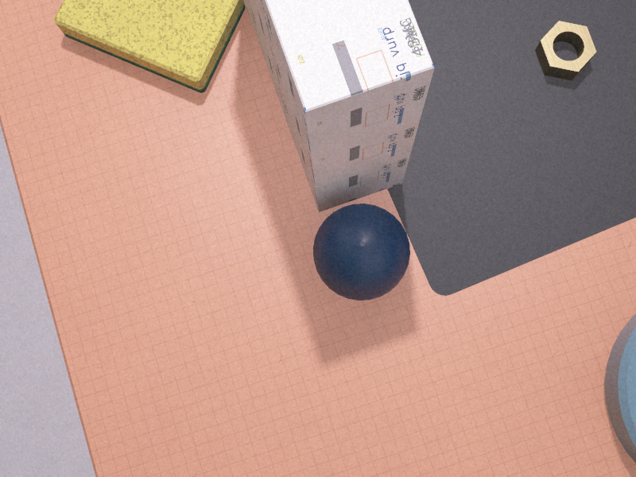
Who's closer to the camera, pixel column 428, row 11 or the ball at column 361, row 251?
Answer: the ball at column 361, row 251
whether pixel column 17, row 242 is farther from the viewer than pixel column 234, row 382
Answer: yes
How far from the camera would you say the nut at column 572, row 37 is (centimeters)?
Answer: 58.7 cm
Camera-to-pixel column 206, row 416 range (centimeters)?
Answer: 56.1 cm
